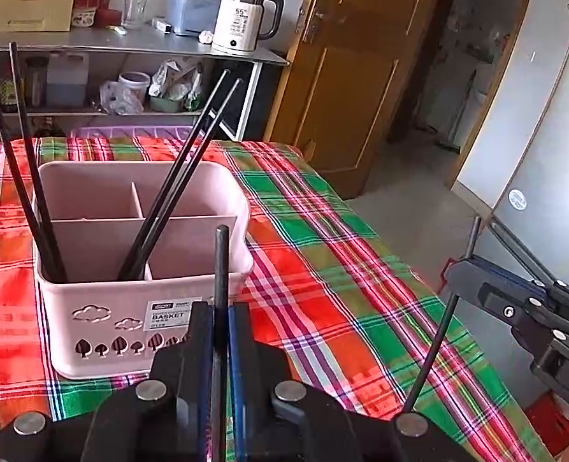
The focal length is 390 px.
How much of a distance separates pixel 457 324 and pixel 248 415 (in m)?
0.453

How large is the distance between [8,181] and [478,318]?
120.5 cm

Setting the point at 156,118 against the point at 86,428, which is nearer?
the point at 86,428

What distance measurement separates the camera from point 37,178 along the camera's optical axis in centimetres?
19.8

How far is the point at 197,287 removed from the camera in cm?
25.2

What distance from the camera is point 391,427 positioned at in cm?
7.3

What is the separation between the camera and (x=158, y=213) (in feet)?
0.807

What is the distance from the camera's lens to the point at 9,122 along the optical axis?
116.8cm

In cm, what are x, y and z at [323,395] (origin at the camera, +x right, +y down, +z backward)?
(0.9, 3.6, -8.1)

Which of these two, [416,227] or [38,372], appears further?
[416,227]

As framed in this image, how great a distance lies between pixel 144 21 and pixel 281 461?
1.617 metres

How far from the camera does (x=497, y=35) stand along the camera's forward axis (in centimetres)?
300.5

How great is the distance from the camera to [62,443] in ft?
0.199

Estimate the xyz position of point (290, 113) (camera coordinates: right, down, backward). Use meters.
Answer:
(0.030, -0.455, -1.478)

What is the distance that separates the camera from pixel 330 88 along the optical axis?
1.525 metres

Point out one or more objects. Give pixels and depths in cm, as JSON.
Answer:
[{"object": "wooden door", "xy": [368, 8], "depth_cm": 136.6}, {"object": "kettle", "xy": [244, 21], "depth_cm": 111.3}, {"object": "steel counter", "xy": [100, 40], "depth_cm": 98.8}, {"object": "pink divided basket", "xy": [100, 327], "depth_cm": 24.1}]

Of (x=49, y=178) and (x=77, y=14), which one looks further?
(x=77, y=14)

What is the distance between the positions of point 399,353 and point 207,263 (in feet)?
0.769
